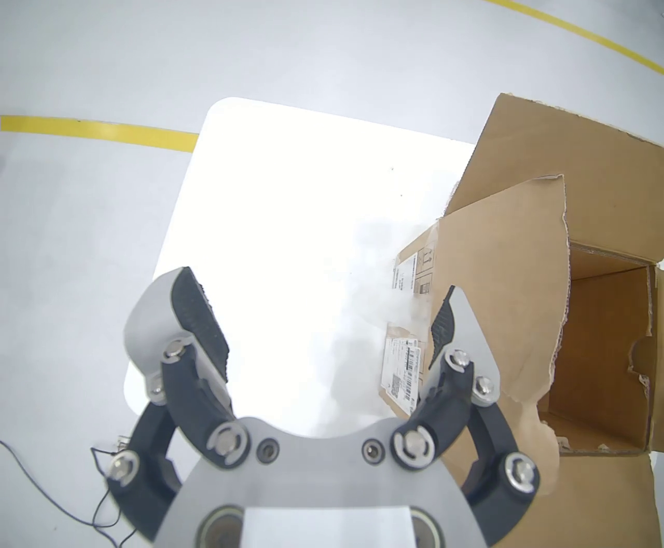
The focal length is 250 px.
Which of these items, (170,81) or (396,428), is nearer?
(396,428)

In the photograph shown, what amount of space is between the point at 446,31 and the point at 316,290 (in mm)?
1808

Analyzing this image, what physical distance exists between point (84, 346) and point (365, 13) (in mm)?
2168

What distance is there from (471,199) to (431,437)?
0.862ft

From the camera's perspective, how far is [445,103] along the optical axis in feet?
3.984

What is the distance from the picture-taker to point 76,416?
914 millimetres

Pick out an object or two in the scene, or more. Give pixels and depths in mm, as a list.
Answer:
- box (520, 291): 166 mm

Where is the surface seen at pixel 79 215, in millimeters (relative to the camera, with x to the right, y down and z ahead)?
(-1098, -273, 1050)

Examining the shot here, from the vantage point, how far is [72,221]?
104.4 centimetres

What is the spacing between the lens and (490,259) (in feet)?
0.647

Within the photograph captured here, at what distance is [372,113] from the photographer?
118.6 cm

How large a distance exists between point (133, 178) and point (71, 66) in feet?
2.784

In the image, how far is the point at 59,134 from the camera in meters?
1.104

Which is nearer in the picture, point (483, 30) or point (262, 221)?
point (262, 221)

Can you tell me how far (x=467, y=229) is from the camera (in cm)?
22.8

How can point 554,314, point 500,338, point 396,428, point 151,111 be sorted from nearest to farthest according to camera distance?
point 396,428 < point 554,314 < point 500,338 < point 151,111

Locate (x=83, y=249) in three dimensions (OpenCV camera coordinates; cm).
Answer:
(-105.2, -11.3, 102.8)

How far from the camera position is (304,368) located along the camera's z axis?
39.6 centimetres
